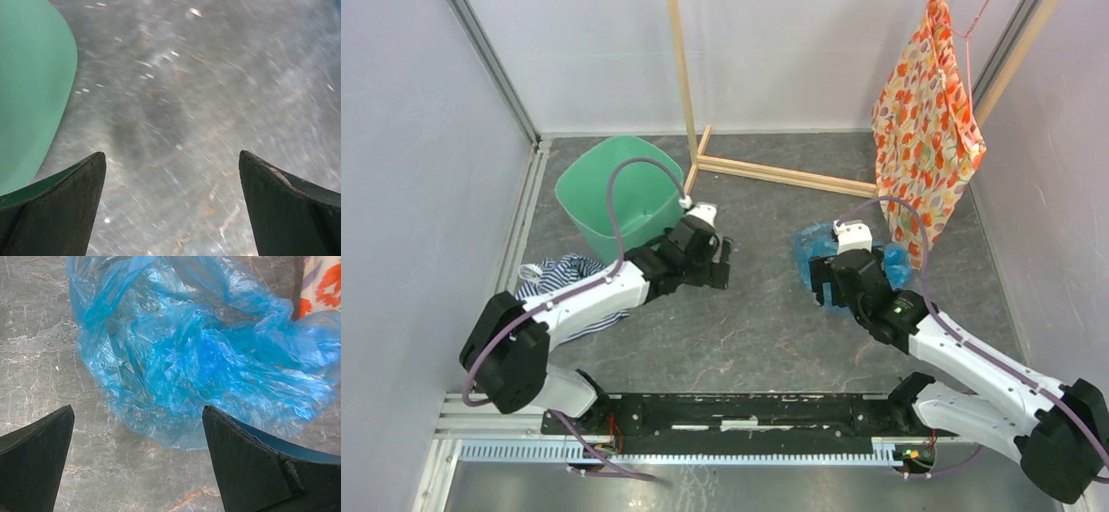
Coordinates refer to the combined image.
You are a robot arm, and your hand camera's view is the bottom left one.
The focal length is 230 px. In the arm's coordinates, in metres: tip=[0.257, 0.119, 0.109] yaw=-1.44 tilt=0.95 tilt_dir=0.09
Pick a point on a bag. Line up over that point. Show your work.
Bag: pixel (335, 288)
Spot straight below the gripper: (134, 406)
Gap right in the image ≈ 0.165 m
Gap up in the image ≈ 0.098 m
Image right, in the arm's axes = (cos(yaw), sin(yaw)) = (cos(-1.44), sin(-1.44)) = (0.130, -0.991)
Image up, in the arm's axes = (-sin(yaw), cos(yaw)) = (0.991, 0.130)
Move = gap right × image right + gap up × image up = 0.165 × (0.130, -0.991) + 0.098 × (0.991, 0.130) = (0.119, -0.151) m
New position = tip + move = (0.257, 0.119) + (0.119, -0.151) = (0.376, -0.032) m
Distance to move = √(0.119² + (-0.151)²) = 0.192 m
Lined up to begin with (within 0.02 m)? 0.192 ≥ 0.02, so no
